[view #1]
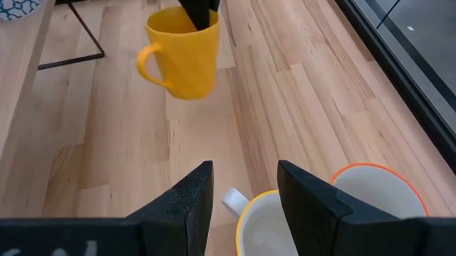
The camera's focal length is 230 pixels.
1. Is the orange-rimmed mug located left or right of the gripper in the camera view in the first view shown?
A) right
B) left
A
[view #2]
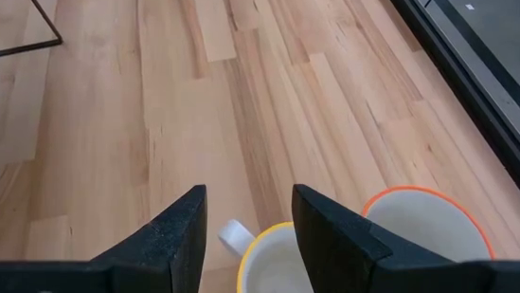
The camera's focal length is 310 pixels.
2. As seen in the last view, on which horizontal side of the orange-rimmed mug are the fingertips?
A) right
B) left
B
